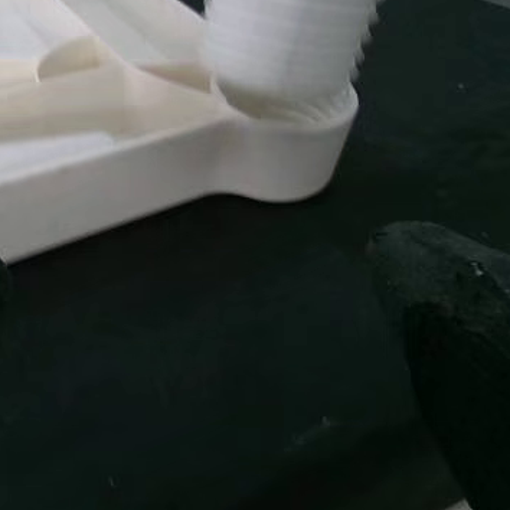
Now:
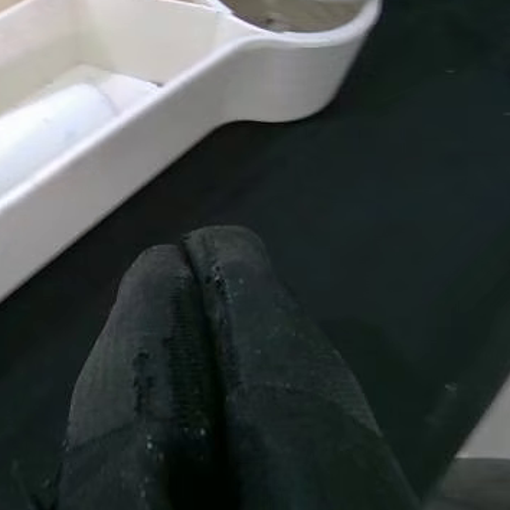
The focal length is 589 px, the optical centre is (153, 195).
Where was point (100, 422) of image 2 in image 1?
on the gripper
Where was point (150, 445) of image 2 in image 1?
on the gripper
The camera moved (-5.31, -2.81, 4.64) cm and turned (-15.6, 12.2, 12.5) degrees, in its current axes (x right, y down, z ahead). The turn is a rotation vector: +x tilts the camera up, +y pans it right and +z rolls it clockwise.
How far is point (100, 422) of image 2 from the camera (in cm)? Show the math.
Match in image 1: it moves with the camera, so can't triangulate
Estimated depth ≈ 6.1 cm
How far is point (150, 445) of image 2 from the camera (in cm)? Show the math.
Match in image 1: it moves with the camera, so can't triangulate
Estimated depth ≈ 5.6 cm
